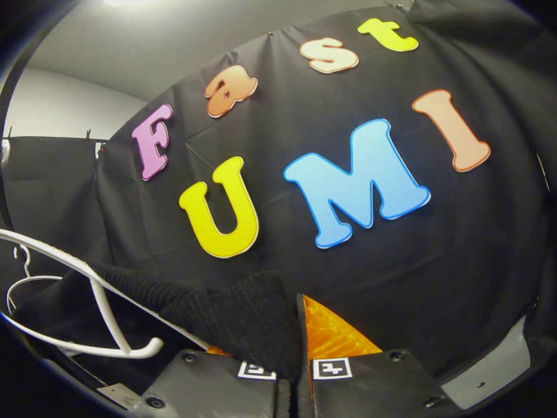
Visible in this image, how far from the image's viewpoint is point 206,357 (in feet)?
0.212

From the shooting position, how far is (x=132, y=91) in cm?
155.1

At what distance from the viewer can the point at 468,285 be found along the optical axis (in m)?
0.425

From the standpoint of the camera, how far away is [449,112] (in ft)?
1.445

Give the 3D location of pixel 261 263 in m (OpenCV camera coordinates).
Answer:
(-0.049, 0.171, 0.595)

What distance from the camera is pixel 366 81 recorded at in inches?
20.94

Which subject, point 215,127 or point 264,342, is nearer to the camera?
point 264,342

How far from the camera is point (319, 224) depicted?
0.562m

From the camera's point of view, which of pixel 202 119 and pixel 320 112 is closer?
pixel 320 112

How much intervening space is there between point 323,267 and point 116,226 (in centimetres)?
91.0

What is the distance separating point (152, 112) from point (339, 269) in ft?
3.492

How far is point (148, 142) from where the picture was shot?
2.665ft

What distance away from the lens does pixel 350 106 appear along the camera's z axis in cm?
55.1

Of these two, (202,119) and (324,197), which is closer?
(324,197)

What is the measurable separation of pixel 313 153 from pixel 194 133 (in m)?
0.465

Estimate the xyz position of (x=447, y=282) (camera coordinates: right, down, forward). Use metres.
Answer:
(0.461, 0.237, 0.447)

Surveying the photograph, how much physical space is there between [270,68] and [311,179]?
513 millimetres
